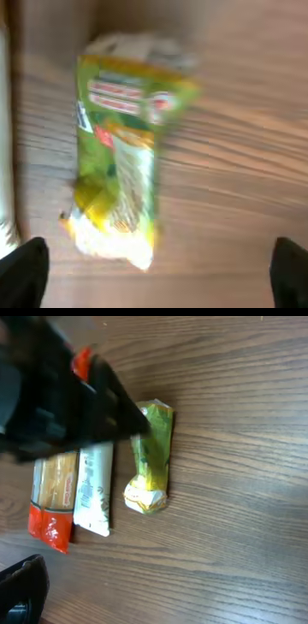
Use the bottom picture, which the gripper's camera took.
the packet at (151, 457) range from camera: 33.8 centimetres
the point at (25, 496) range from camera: 52.2 centimetres
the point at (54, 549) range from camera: 48.4 centimetres
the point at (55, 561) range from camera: 48.4 centimetres
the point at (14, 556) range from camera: 53.7 centimetres
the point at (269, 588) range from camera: 30.9 centimetres
